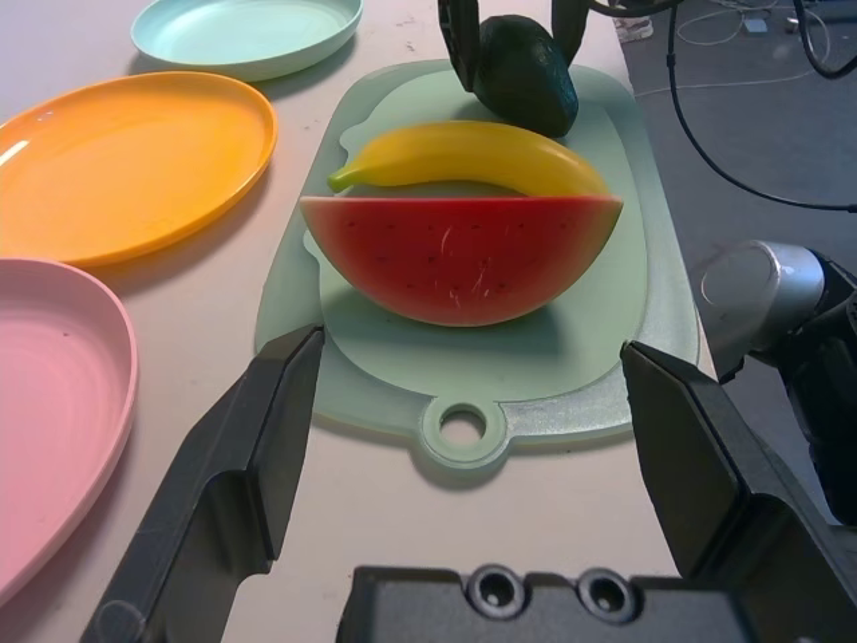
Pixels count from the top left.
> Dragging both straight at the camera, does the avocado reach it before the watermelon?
no
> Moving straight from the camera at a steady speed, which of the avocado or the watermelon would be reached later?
the avocado
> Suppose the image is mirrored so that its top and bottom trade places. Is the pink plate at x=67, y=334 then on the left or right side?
left
